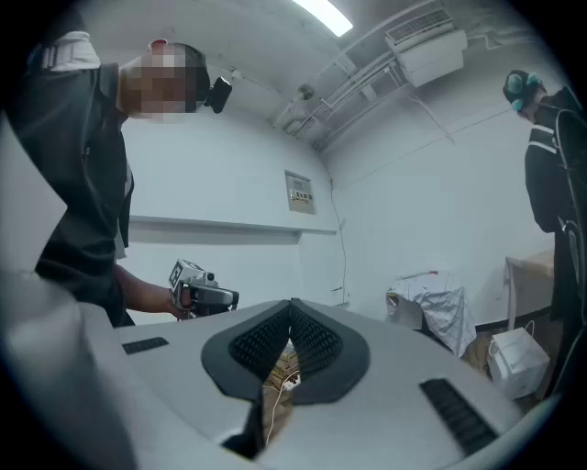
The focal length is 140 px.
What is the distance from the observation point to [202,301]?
0.209 meters

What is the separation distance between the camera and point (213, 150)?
111.8 cm

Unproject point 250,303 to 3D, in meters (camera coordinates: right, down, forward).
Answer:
(-0.397, 0.648, 1.175)

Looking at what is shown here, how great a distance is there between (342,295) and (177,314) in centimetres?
187.0

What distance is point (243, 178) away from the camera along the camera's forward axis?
1.260m

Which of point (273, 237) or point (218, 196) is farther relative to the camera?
point (273, 237)

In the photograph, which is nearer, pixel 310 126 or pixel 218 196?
pixel 218 196

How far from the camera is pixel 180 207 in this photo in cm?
86.5

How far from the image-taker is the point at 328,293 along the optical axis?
1.650 metres

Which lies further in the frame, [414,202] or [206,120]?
[414,202]

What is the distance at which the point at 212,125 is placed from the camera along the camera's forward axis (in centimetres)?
115.2

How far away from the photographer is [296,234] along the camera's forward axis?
5.545ft

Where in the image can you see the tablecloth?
(437,307)

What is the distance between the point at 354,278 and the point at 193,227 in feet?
6.658

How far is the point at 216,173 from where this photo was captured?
1.104 m

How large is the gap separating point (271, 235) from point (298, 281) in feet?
2.015

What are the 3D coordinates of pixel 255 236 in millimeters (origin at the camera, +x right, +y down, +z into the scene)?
(-387, 30, 1371)

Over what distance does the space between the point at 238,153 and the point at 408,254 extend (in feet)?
7.180
